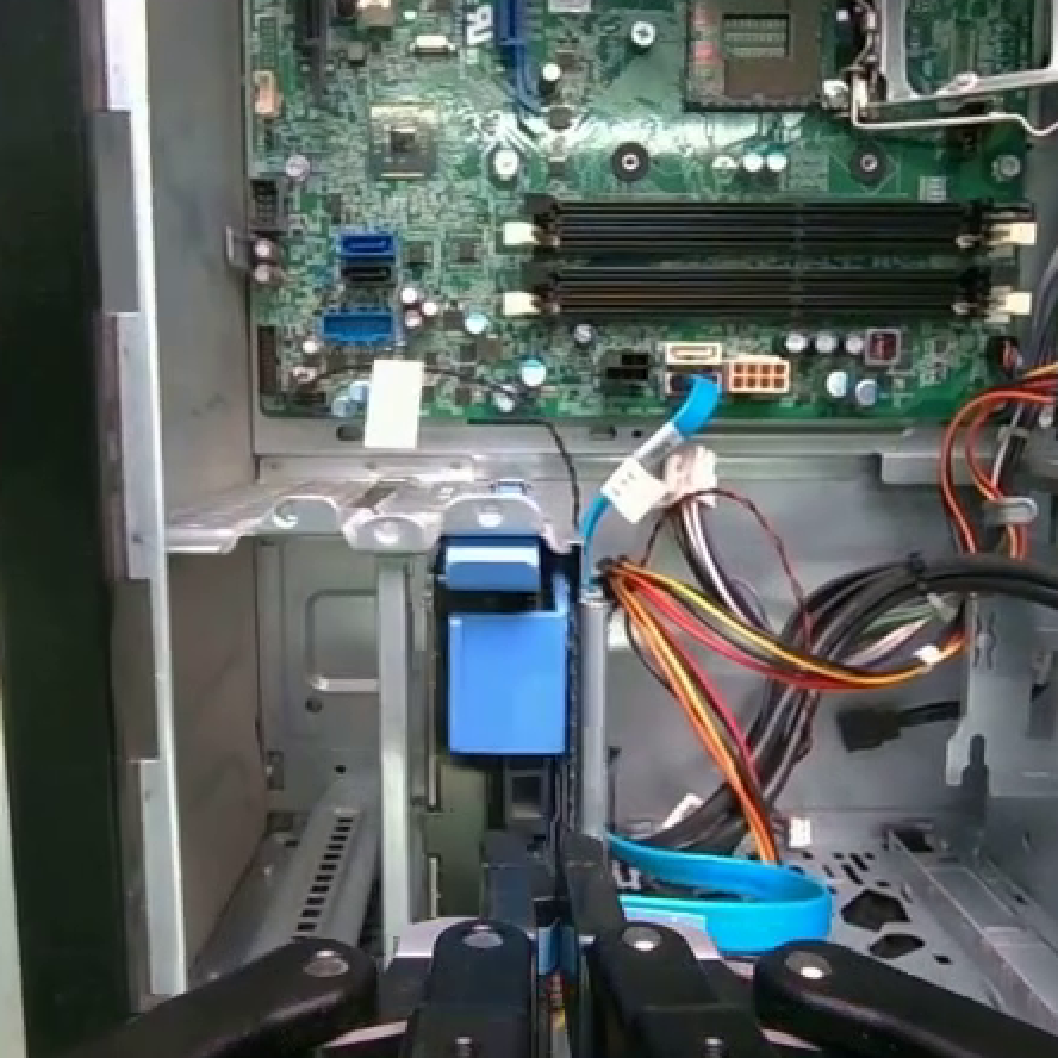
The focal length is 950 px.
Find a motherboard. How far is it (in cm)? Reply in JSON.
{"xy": [565, 170], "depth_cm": 29.4}
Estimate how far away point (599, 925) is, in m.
0.120
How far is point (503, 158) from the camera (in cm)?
29.1
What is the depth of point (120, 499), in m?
0.157
